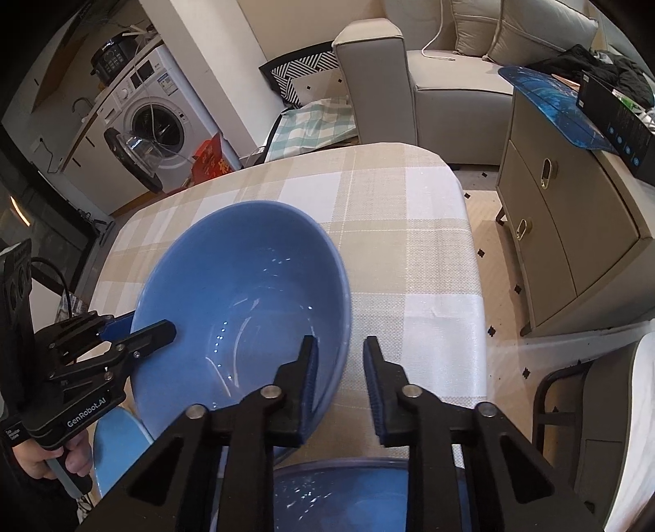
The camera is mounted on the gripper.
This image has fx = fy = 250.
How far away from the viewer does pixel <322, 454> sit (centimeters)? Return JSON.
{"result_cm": 15.3}

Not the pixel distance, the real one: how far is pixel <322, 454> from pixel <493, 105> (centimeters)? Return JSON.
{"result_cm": 85.8}

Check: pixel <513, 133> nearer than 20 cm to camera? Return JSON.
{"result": false}

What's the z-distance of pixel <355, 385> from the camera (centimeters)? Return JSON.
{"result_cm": 17.1}

